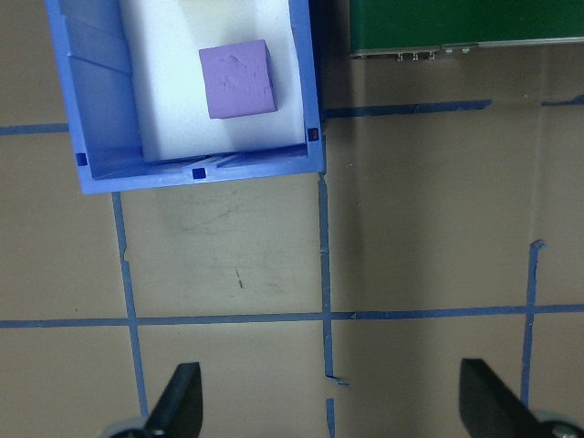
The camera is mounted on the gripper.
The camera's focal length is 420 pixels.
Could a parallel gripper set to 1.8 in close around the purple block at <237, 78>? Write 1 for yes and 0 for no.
0
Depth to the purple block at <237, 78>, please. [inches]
About 15 in.
